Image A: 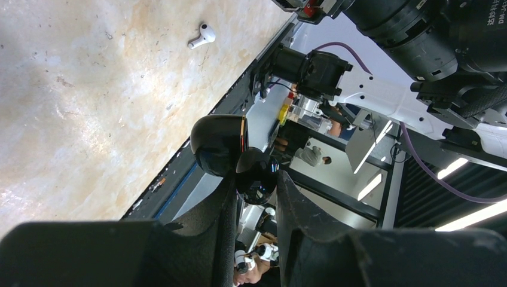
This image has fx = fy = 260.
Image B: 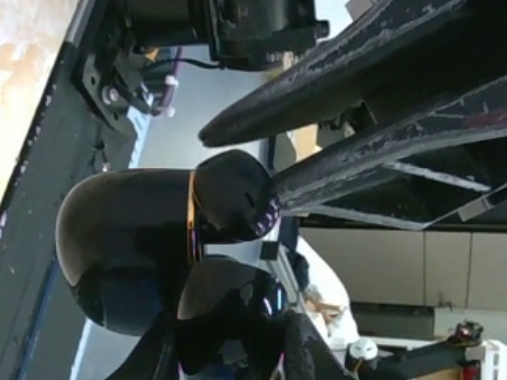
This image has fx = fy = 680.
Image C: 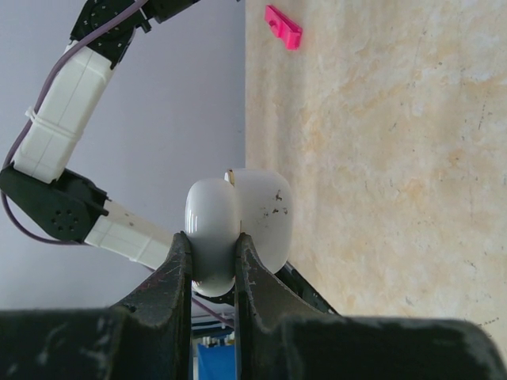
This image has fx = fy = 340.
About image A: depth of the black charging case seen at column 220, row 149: 13.2 centimeters
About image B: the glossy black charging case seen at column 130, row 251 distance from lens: 13.0 centimeters
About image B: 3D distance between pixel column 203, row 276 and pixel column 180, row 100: 54.1 centimeters
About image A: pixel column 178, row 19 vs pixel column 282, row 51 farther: Pixel column 282, row 51
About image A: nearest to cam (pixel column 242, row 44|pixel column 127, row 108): Pixel column 127, row 108
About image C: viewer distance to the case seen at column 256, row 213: 14.9 centimeters
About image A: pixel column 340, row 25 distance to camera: 73.5 centimeters
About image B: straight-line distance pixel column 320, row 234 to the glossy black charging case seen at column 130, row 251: 433.6 centimeters
